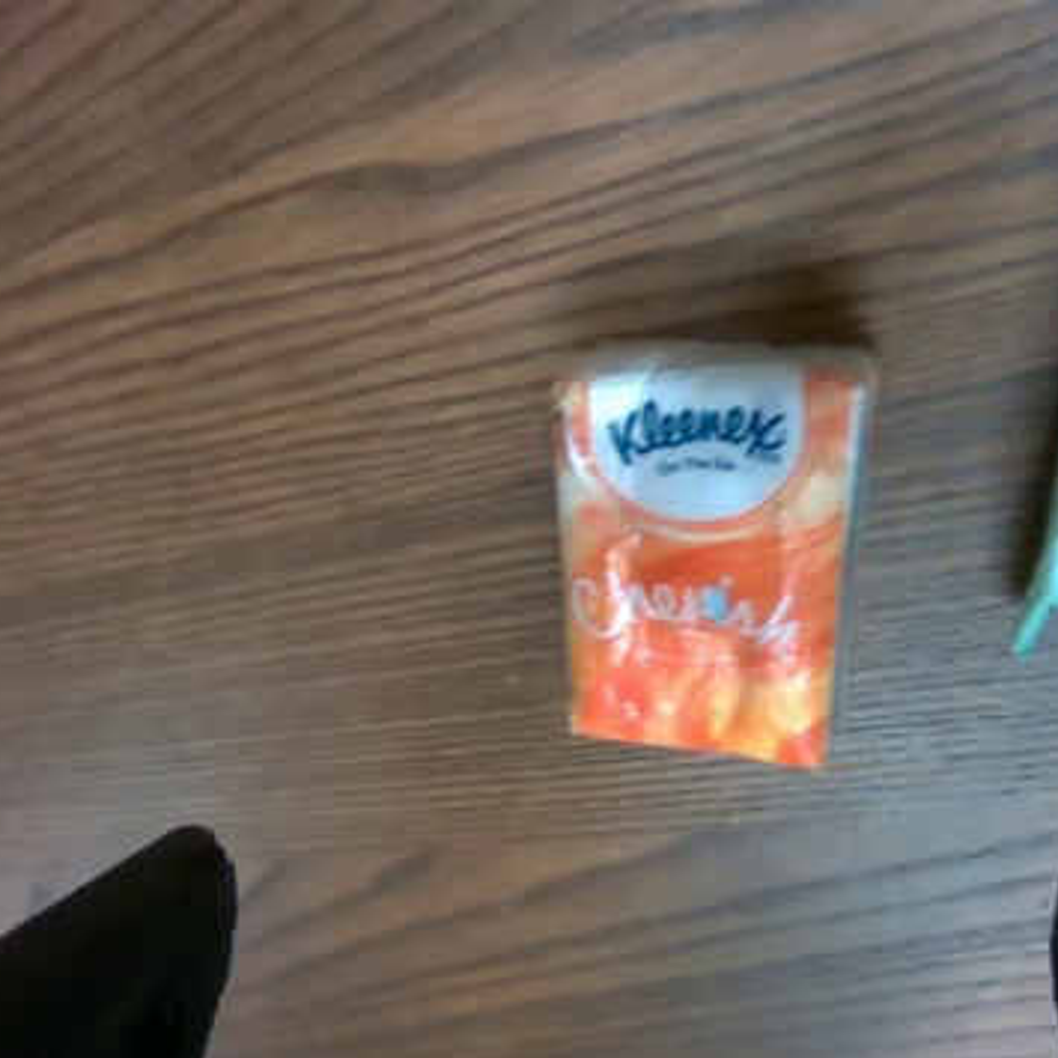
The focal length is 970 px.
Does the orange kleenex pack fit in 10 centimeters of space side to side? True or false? true
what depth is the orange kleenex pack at 15.6 centimeters
